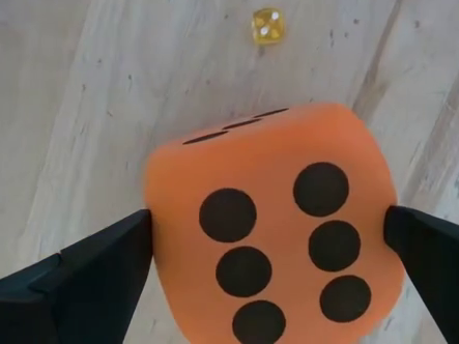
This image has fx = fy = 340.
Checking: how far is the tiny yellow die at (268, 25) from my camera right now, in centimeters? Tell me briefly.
14 centimeters or so.

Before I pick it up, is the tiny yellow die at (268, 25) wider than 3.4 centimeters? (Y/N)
N.

